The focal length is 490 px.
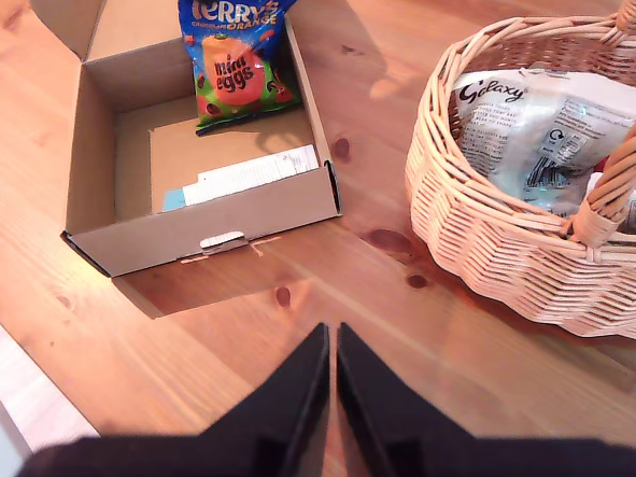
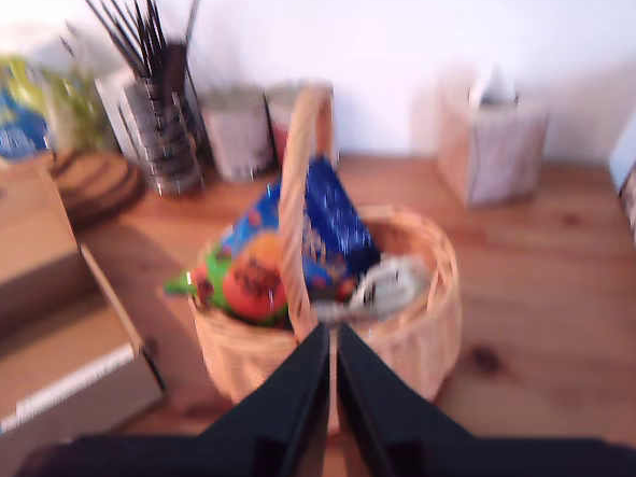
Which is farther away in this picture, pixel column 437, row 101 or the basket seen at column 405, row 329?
Pixel column 437, row 101.
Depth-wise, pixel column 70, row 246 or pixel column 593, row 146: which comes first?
Pixel column 70, row 246.
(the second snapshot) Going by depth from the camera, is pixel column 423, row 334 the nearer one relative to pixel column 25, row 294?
Yes.
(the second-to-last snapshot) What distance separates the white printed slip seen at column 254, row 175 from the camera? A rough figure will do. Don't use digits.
Four hundred thirty-six millimetres.
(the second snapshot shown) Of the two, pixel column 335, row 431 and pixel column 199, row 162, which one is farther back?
Pixel column 199, row 162.
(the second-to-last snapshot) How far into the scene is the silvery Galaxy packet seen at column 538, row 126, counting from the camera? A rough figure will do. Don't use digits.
Two hundred eighty-eight millimetres.
